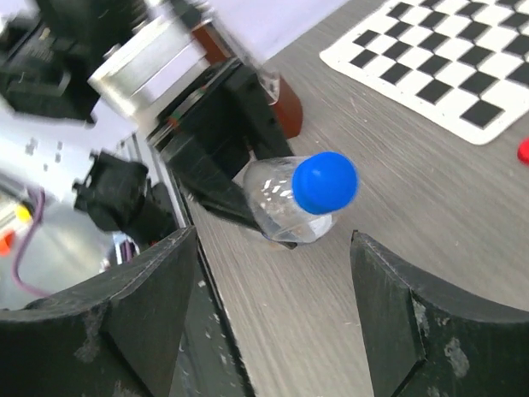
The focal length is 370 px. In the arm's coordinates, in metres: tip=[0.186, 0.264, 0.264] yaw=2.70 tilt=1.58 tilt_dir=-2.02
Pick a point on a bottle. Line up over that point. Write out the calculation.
Bottle: pixel (300, 188)
Spot straight below the gripper: (388, 383)
Error right in the picture ≈ 0.009 m, ignoring height (the point only appears left of the landing spot because of the viewpoint)
Error up in the picture ≈ 0.035 m
Picture right, in the arm's axes = (cos(yaw), sin(yaw)) = (cos(2.70), sin(2.70)) = (-0.904, 0.427)
Picture up, in the arm's axes = (-sin(yaw), cos(yaw)) = (-0.427, -0.904)
Move = error right × picture right + error up × picture up = 0.009 × (-0.904, 0.427) + 0.035 × (-0.427, -0.904) = (-0.023, -0.028) m
Target = tip + move = (0.186, 0.264) + (-0.023, -0.028) = (0.163, 0.236) m
Length of the move = √((-0.023)² + (-0.028)²) = 0.036 m
Lined up before moving (within 0.02 m)? 0.036 ≥ 0.02, so no
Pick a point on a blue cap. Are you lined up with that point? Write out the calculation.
Blue cap: pixel (326, 174)
Spot straight below the gripper: (388, 383)
Error right in the picture ≈ 0.022 m, ignoring height (the point only appears left of the landing spot because of the viewpoint)
Error up in the picture ≈ 0.037 m
Picture right, in the arm's axes = (cos(yaw), sin(yaw)) = (cos(2.70), sin(2.70)) = (-0.904, 0.427)
Picture up, in the arm's axes = (-sin(yaw), cos(yaw)) = (-0.427, -0.904)
Move = error right × picture right + error up × picture up = 0.022 × (-0.904, 0.427) + 0.037 × (-0.427, -0.904) = (-0.036, -0.024) m
Target = tip + move = (0.186, 0.264) + (-0.036, -0.024) = (0.150, 0.240) m
Length of the move = √((-0.036)² + (-0.024)²) = 0.043 m
Lined up (within 0.02 m)? 0.043 ≥ 0.02, so no
